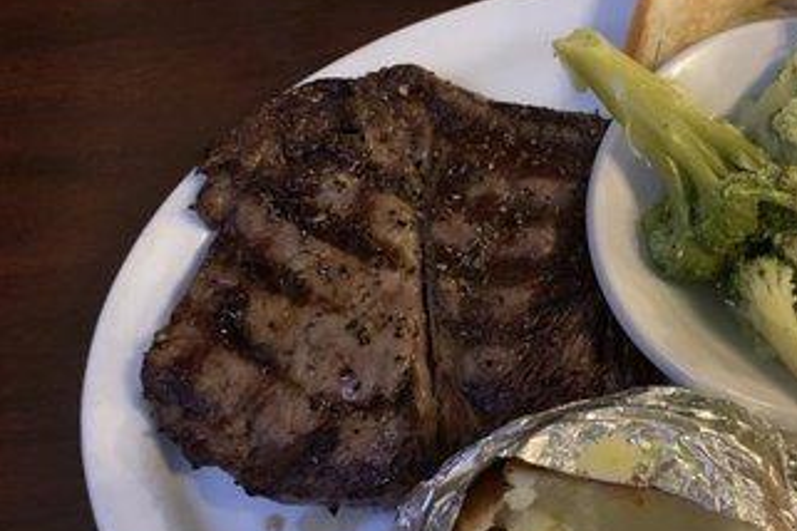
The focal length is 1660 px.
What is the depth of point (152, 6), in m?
0.57
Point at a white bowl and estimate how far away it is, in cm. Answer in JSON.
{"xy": [723, 336], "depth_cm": 44.2}
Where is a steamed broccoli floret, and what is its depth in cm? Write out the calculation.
Position in the image: (691, 167)
Edge pixels: (574, 33), (753, 241)
Apparent span = √((753 − 574)² + (241 − 33)²) = 274 px
Real span ≈ 7.3 cm
Distance = focal length × real span ÷ apparent span = 1660 × 7.3 ÷ 274 = 44.2 cm
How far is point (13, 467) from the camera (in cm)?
48.6
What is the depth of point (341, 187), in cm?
46.4
